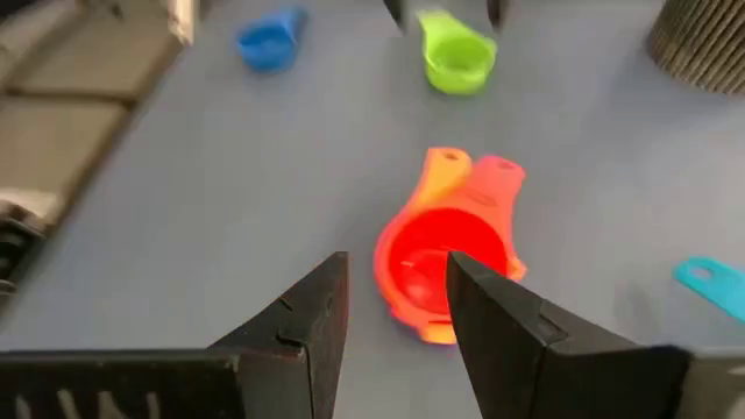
Which one, up or down in the camera frame, makes the tool point straight at the light blue handle at (712,278)?
Answer:
Down
Which one, up or down in the camera frame, makes the tool point straight at the green cup?
Answer:
Up
How much farther forward along the gripper's pointing direction is the green cup than the fingertips? No need to be exact.
Answer:
0.30 m
